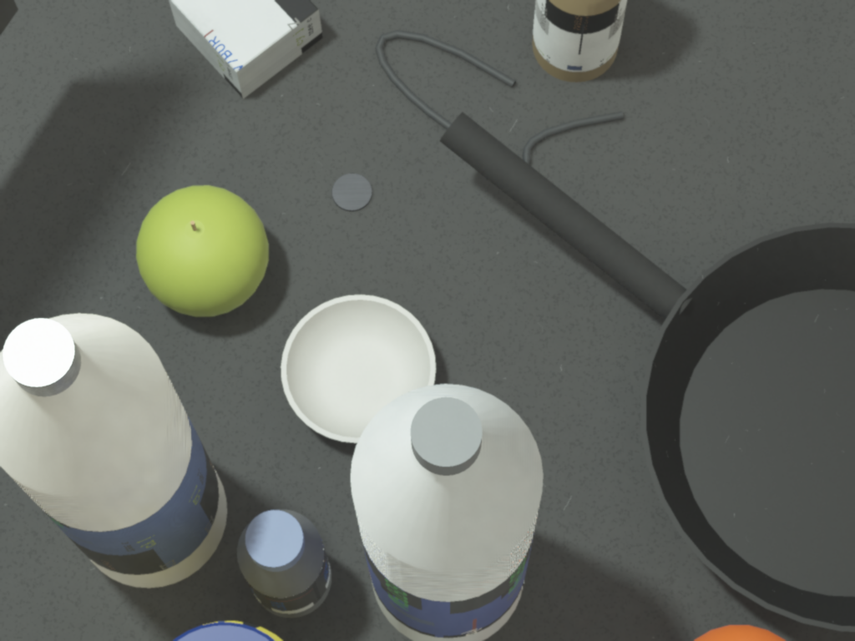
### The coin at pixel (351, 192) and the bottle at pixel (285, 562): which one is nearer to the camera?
the bottle

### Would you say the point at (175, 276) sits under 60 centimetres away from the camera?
no

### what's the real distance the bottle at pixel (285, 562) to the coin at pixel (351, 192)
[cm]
about 27.5 centimetres

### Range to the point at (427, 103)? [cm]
about 116.0 centimetres

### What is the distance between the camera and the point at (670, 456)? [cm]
about 106.6 centimetres

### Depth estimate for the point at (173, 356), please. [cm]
about 110.9 centimetres

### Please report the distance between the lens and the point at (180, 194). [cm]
about 107.4 centimetres

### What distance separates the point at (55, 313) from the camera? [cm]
about 111.9 centimetres

